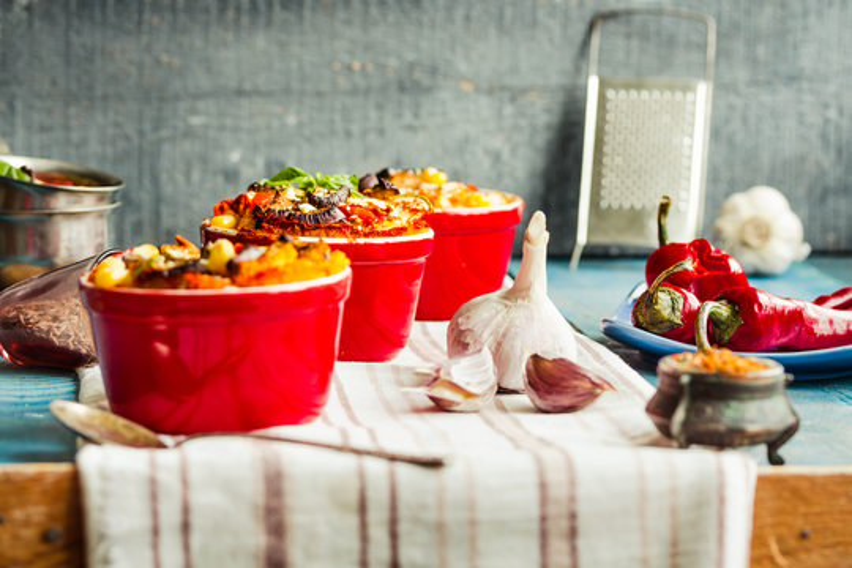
What is the longest measurement of the small metal bowl at (724, 406) (inches)? Answer in JSON.
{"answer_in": 2.0}

Give an estimate of the overall length of the single garlic clove at (562, 384). Measure in inches. Answer in JSON.
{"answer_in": 1.3}

What's your best estimate of how long the metal spoon at (149, 439) is (inches)? Answer in JSON.
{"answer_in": 5.4}

How much is the width of the single garlic clove at (562, 384) (inches)? Answer in JSON.
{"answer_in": 0.8}

